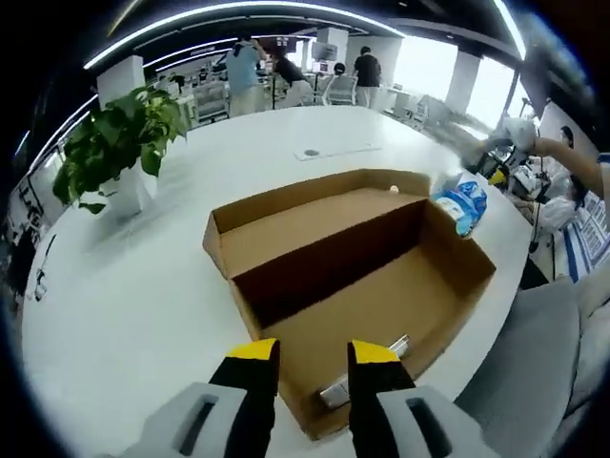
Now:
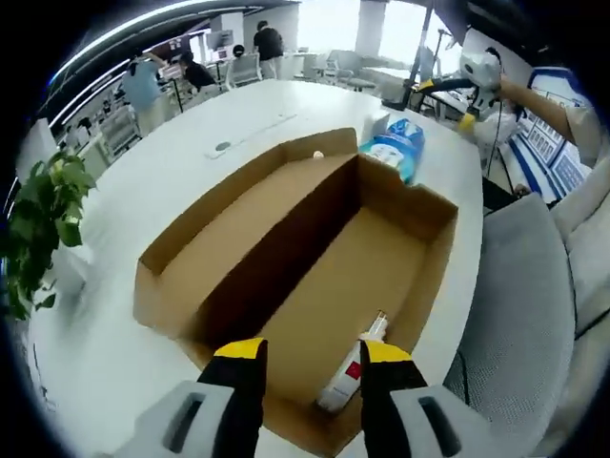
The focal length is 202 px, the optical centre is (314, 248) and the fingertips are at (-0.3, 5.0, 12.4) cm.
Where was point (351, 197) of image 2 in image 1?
[411, 234]
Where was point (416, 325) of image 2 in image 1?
[428, 358]
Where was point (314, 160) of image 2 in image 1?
[389, 192]
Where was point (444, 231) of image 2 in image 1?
[478, 286]
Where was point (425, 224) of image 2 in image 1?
[464, 276]
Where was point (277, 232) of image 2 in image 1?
[337, 239]
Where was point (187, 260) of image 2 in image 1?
[251, 232]
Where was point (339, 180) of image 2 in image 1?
[406, 215]
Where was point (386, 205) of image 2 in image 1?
[437, 249]
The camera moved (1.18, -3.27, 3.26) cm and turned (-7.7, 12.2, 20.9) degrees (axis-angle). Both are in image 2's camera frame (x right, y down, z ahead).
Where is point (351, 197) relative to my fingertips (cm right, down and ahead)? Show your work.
Same point in image 1: (411, 234)
Lens distortion: too large to triangulate
Estimated depth ≈ 28.6 cm
Right of the camera ≈ 5.4 cm
Down from the camera ≈ -7.4 cm
Offset = (right, down, depth) − fingertips = (5.4, -7.4, 28.6) − (-0.3, 5.0, 12.4) = (5.7, -12.4, 16.2) cm
Between the fingers? no
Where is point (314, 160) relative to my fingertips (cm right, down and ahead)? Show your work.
Same point in image 1: (389, 192)
Lens distortion: too large to triangulate
Estimated depth ≈ 28.4 cm
Right of the camera ≈ -0.1 cm
Down from the camera ≈ -13.2 cm
Offset = (right, down, depth) − fingertips = (-0.1, -13.2, 28.4) − (-0.3, 5.0, 12.4) = (0.2, -18.2, 16.0) cm
Between the fingers? no
